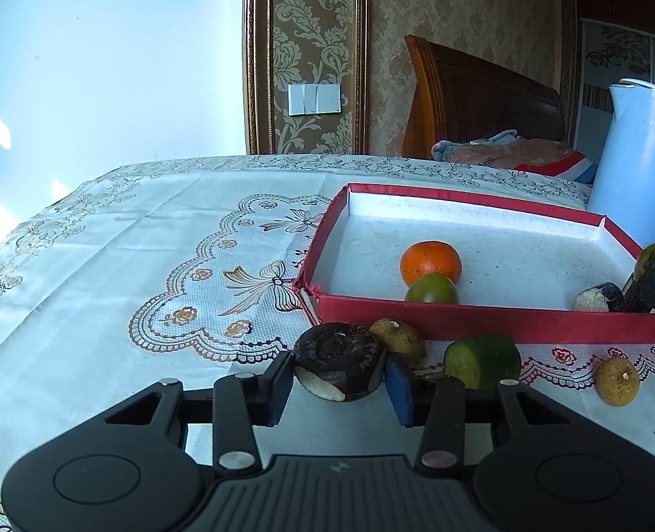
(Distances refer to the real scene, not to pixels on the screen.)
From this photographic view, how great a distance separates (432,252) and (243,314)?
0.441 feet

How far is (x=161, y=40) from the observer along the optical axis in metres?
0.647

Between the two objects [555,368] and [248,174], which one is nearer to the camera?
[555,368]

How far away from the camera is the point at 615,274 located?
0.263 meters

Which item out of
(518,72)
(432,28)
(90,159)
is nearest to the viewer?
(90,159)

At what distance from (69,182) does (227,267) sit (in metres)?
0.729

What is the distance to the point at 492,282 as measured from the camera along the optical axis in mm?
255

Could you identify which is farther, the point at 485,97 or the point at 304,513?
the point at 485,97

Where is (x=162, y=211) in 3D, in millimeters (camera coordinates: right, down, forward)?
(-209, -70, 398)

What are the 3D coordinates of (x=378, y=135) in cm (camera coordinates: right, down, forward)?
(18.2, -47.3, 117.9)

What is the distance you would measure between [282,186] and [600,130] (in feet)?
12.085

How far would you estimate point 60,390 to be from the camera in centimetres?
15.4

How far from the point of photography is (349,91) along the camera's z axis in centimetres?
97.5

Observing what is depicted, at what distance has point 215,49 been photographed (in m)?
0.720

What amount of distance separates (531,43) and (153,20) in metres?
2.189

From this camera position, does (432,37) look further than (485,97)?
No

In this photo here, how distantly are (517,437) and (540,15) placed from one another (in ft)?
8.951

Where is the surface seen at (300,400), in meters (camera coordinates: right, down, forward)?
(-0.014, 0.068, 0.165)

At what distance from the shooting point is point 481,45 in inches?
52.37

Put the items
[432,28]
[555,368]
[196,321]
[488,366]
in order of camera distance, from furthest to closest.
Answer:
[432,28] > [196,321] > [555,368] > [488,366]

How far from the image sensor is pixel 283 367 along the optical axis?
0.414ft

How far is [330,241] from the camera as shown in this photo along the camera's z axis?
0.283m

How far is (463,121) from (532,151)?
14.51 inches
